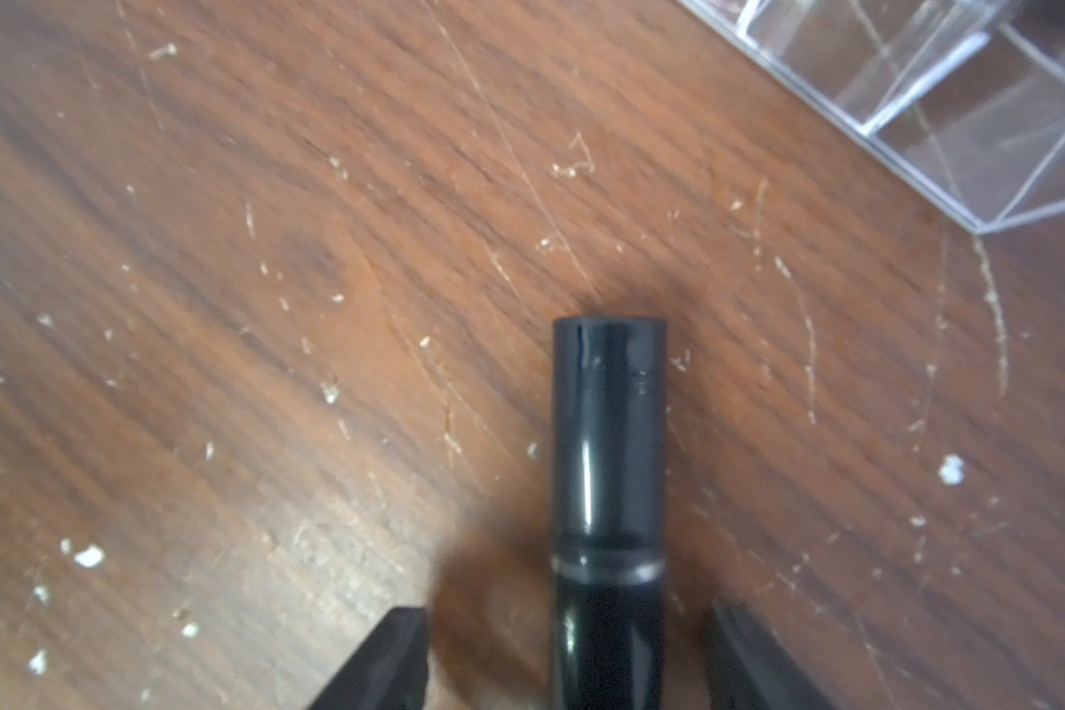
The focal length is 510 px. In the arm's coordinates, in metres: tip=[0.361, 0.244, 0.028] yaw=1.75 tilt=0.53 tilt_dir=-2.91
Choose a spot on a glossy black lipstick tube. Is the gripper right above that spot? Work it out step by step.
Glossy black lipstick tube: pixel (608, 380)
Where the gripper would land: (545, 630)
Offset right in the image ~ 0.011 m
Offset up in the image ~ 0.044 m
Image right, in the arm's axes = (cos(yaw), sin(yaw)) = (cos(1.75), sin(1.75)) = (-0.178, 0.984)
Image up, in the arm's axes = (-sin(yaw), cos(yaw)) = (-0.984, -0.178)
Move = offset right * image right + offset up * image up = 0.011 * (-0.178, 0.984) + 0.044 * (-0.984, -0.178) = (-0.045, 0.003) m
New position = tip + move = (0.361, 0.244) + (-0.045, 0.003) = (0.316, 0.247) m
Length of the move = sqrt((-0.045)**2 + 0.003**2) = 0.045 m
Lined up (within 0.02 m)? 0.045 >= 0.02, so no
